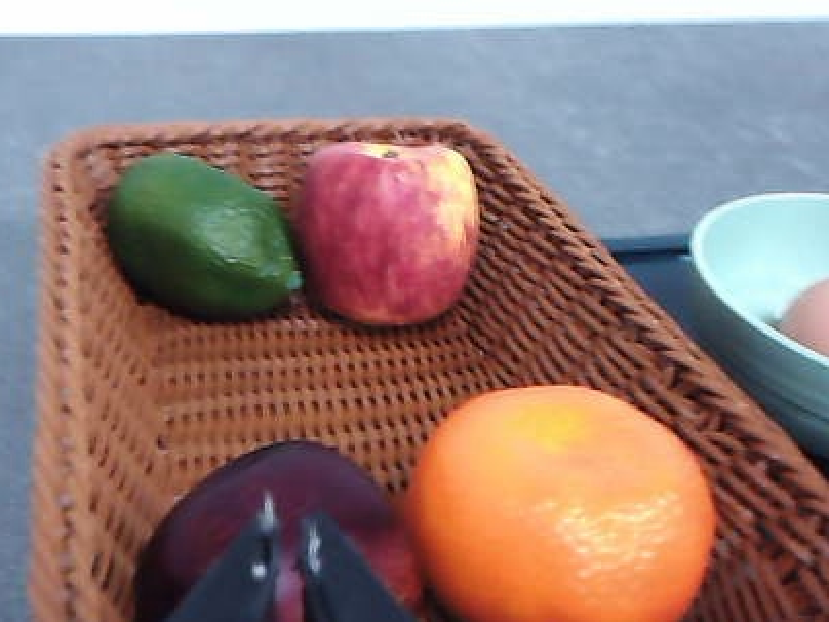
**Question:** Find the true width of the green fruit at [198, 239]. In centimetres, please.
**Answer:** 8.0cm

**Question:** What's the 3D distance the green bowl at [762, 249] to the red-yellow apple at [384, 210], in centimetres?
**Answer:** 16.5cm

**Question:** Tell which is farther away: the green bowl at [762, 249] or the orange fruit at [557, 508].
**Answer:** The green bowl

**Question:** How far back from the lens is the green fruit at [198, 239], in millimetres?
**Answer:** 346mm

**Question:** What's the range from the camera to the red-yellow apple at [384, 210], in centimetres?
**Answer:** 33.4cm

